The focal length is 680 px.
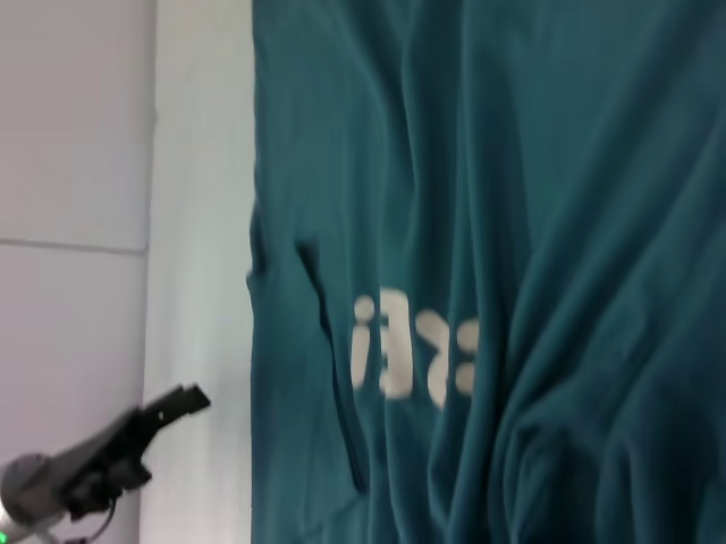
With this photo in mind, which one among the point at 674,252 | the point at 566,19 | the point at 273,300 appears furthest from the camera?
the point at 273,300

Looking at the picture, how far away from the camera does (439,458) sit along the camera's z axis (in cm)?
32.2

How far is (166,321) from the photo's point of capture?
32.17 inches

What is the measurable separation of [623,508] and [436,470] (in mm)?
105

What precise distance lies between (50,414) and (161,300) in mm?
194

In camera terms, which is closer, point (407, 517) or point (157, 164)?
point (407, 517)

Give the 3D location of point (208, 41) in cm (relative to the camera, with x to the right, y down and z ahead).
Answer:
(-17.1, -24.7, 73.3)

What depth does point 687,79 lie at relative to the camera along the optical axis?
0.23 meters

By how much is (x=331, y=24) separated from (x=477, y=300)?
0.824 ft

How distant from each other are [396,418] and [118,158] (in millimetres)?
704

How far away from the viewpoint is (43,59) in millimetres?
884

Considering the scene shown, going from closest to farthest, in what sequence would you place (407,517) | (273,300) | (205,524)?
(407,517), (273,300), (205,524)

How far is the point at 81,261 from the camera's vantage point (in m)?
0.88

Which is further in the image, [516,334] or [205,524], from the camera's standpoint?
[205,524]

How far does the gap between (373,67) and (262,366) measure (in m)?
0.23

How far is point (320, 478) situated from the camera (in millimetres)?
426

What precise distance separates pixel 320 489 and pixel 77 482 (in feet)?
0.66

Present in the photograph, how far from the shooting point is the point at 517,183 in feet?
0.96

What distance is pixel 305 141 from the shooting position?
0.49 m

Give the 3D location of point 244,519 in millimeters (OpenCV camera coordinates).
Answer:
(-100, 196, 551)

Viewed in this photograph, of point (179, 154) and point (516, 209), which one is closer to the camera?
point (516, 209)

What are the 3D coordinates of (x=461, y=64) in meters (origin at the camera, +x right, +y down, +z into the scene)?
(0.044, -0.102, 0.335)

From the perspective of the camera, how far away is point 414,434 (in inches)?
13.44
